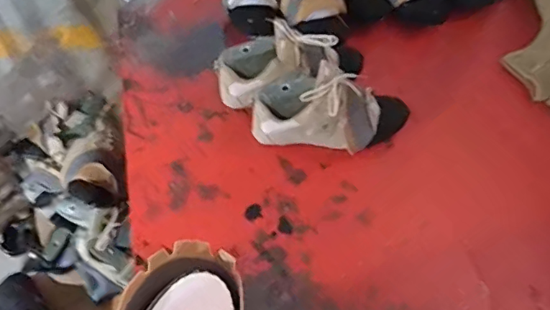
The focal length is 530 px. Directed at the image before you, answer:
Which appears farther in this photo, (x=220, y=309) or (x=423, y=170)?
(x=423, y=170)

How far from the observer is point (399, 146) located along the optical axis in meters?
0.954

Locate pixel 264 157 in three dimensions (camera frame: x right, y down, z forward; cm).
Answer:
(-1.8, 0.5, 90.9)

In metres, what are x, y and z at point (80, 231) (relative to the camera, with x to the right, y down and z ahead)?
(-0.468, 0.184, 1.260)

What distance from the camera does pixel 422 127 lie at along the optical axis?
976mm

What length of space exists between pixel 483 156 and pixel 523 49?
239 millimetres

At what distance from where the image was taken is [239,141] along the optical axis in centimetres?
92.6

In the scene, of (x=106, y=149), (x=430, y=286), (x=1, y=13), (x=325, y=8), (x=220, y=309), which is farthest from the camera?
(x=1, y=13)

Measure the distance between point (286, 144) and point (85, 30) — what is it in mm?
1467

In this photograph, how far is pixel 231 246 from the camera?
32.56 inches

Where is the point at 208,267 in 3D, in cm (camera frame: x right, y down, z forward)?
(-6.1, 10.3, 47.8)

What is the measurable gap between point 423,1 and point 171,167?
59.4 cm

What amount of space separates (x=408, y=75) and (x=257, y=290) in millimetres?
508

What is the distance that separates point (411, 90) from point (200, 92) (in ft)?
1.301

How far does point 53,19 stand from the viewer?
6.803 feet

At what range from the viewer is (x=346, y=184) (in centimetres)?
88.6

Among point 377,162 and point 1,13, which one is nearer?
point 377,162

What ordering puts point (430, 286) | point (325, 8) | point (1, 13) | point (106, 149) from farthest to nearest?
point (1, 13)
point (106, 149)
point (325, 8)
point (430, 286)

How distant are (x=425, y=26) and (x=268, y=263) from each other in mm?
583

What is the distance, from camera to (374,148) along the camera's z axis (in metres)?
0.944

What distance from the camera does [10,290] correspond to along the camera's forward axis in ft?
4.274

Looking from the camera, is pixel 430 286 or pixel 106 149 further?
pixel 106 149

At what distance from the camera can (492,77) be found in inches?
40.25
